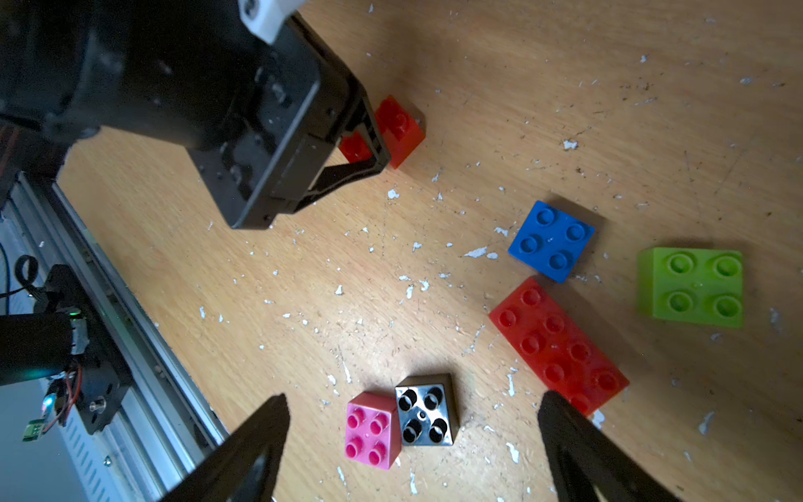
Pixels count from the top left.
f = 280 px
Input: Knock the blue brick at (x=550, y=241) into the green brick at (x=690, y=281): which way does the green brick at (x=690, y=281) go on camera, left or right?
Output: right
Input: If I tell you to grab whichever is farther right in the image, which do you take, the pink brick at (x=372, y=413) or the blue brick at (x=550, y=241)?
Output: the blue brick
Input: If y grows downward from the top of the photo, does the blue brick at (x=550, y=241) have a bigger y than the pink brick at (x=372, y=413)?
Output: no
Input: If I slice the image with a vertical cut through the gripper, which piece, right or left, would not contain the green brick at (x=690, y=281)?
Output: left
